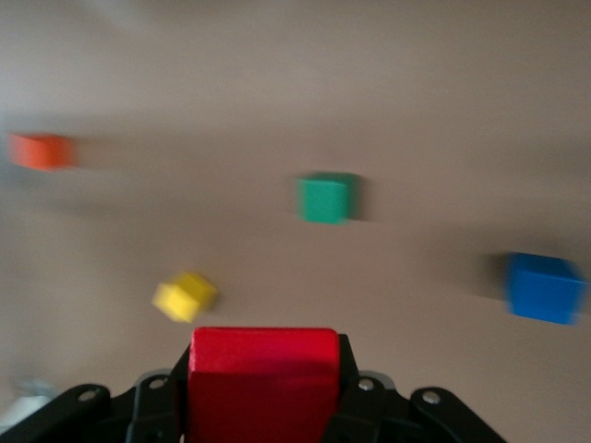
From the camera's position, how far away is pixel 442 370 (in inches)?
18.08

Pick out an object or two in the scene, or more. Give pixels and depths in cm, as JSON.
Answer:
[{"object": "blue cube", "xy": [544, 288], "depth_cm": 34.0}, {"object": "red block", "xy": [263, 369], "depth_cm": 11.8}]

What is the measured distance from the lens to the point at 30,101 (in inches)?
26.19

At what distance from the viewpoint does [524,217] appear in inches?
14.49

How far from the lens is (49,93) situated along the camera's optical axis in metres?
0.636

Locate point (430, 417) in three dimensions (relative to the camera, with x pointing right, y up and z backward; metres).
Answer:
(0.038, -0.055, -0.100)

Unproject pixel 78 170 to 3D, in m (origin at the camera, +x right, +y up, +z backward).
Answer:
(-0.412, 0.099, -0.663)

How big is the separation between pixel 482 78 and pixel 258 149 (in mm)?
274

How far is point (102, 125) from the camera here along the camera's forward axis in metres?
0.599

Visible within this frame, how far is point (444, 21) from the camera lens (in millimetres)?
349

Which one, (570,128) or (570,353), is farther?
(570,353)

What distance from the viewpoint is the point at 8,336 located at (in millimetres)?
1022

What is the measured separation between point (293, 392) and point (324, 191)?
30.6 cm

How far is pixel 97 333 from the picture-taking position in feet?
2.635

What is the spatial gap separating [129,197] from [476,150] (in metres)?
0.543

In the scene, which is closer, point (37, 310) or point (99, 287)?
point (99, 287)

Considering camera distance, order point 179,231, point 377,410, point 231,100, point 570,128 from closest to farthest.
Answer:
point 377,410 → point 570,128 → point 231,100 → point 179,231

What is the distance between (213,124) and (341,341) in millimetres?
425
